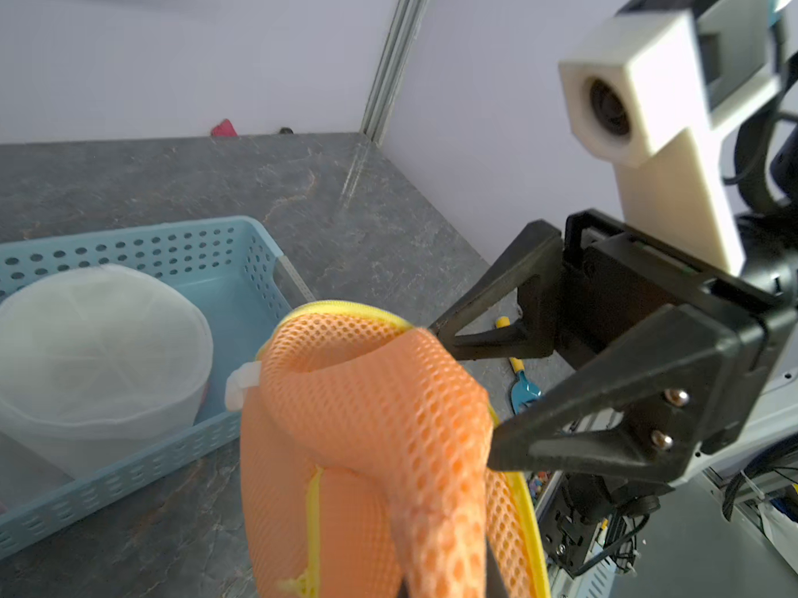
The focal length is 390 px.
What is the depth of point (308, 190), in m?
0.671
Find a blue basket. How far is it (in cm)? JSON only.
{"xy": [220, 260], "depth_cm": 46.8}
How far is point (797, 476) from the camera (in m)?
0.641
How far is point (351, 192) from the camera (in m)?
0.724
